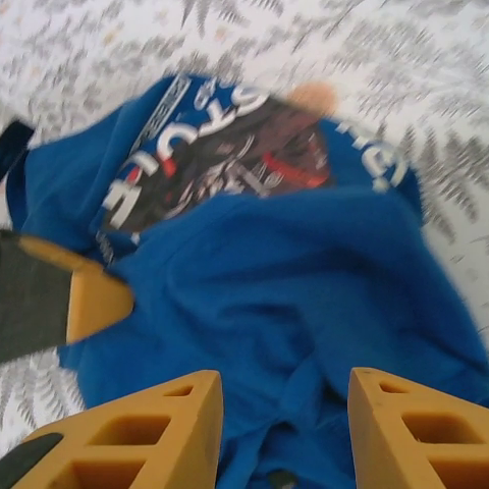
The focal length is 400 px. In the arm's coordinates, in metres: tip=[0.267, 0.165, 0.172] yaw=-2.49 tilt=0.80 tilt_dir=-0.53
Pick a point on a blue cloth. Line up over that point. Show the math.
Blue cloth: pixel (289, 289)
Where the gripper would land: (383, 367)
Gap right in the image: about -0.028 m
Gap up in the image: about 0.036 m
Image right, in the arm's axes = (cos(yaw), sin(yaw)) = (cos(-2.49), sin(-2.49)) = (-0.795, -0.606)
Image up, in the arm's axes = (-sin(yaw), cos(yaw)) = (0.606, -0.795)
Move = gap right * image right + gap up * image up = -0.028 * (-0.795, -0.606) + 0.036 * (0.606, -0.795) = (0.044, -0.012) m
Goal = tip + move = (0.267, 0.165) + (0.044, -0.012) = (0.311, 0.153) m
Distance to move = sqrt(0.044^2 + (-0.012)^2) = 0.046 m
Lined up to begin with (within 0.02 m)? 0.046 >= 0.02, so no
